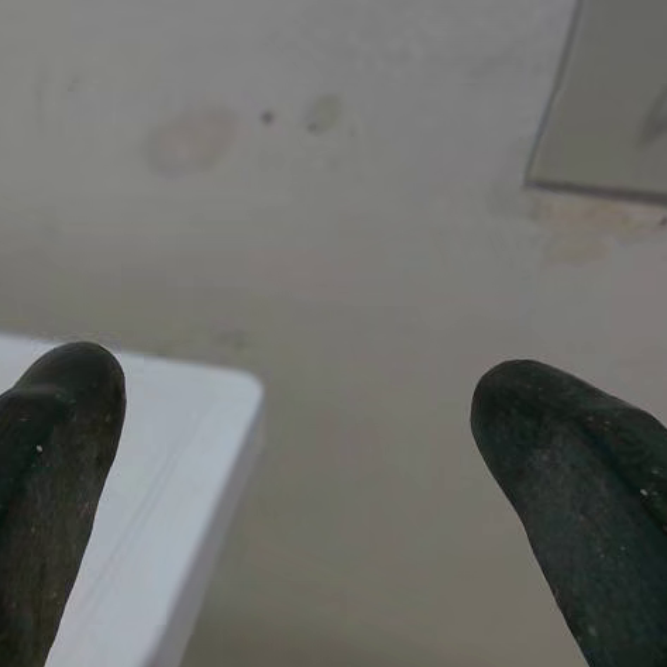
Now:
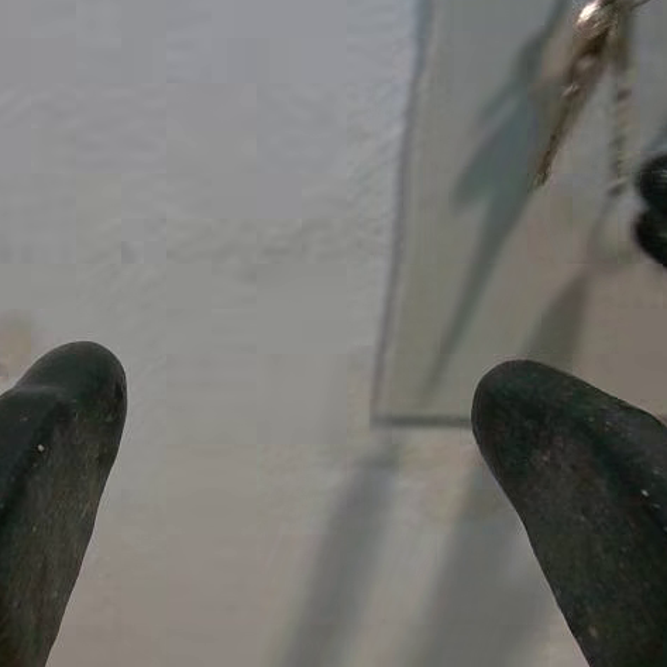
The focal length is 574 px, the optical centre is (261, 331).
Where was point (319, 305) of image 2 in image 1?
[505, 103]
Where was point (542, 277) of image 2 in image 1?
[649, 94]
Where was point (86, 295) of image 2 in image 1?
[373, 85]
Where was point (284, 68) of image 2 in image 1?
out of view
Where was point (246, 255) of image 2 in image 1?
[468, 68]
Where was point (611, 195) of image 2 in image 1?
out of view
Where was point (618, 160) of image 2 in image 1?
out of view
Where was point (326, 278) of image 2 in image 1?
[513, 86]
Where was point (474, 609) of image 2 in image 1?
[567, 338]
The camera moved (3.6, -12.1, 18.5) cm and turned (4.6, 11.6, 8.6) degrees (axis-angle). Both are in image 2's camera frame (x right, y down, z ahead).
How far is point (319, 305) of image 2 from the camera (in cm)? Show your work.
Match in image 1: (505, 103)
Lens distortion: small
With the camera's turn undone = (505, 103) rotated by (-4.6, -11.6, -8.6) degrees = (343, 143)
Parallax in y = 143 - 305 = -162 px
Pixels from centre = 143 - 331 = -188 px
Depth = (focal length * move down - pixels from centre * move ahead) / parallax = (574 * (-12.1) - (-188) * 18.5) / (-162) = (-6945.4 - (-3478)) / (-162) = -3467.4 / (-162) = 21.4 cm
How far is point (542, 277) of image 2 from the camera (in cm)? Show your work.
Match in image 1: (649, 94)
Lens distortion: small
With the camera's turn undone = (649, 94) rotated by (-4.6, -11.6, -8.6) degrees = (460, 126)
Parallax in y = 126 - 277 = -151 px
Pixels from centre = 126 - 331 = -205 px
Depth = (focal length * move down - pixels from centre * move ahead) / parallax = (574 * (-12.1) - (-205) * 18.5) / (-151) = (-6945.4 - (-3792.5)) / (-151) = -3152.9 / (-151) = 20.9 cm
